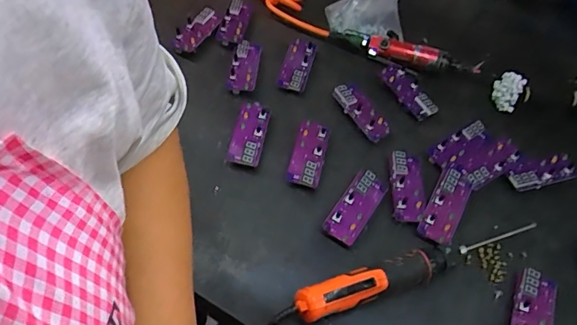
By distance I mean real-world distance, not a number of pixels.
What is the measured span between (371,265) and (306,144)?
0.20 metres

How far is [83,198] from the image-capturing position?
204 mm

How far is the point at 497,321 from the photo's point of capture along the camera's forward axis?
0.60m

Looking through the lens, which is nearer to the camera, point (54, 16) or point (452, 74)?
point (54, 16)

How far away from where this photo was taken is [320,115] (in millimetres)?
786

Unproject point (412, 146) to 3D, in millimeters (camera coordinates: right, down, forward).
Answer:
(193, -25, 738)

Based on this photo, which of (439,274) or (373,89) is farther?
(373,89)

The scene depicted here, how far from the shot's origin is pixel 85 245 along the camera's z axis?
0.20m

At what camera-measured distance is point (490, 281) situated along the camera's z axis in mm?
625

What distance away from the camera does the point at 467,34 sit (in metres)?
0.81

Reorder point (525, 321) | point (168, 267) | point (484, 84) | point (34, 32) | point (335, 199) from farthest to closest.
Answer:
point (484, 84) → point (335, 199) → point (525, 321) → point (168, 267) → point (34, 32)

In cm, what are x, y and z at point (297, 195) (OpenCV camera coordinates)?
(1.3, 4.9, 69.8)

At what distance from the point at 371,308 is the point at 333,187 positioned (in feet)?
0.58

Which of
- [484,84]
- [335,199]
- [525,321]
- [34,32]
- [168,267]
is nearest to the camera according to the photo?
[34,32]

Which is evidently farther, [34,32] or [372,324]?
[372,324]

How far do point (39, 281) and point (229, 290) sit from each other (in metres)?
0.46

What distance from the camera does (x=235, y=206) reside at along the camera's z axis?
694 millimetres

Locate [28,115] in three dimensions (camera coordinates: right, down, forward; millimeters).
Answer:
(-97, -18, 179)

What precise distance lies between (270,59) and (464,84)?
33.2 centimetres

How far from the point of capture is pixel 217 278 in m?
0.63

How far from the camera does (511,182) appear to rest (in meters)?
0.69

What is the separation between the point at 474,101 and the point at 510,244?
10.38 inches

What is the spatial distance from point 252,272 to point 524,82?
50.9cm
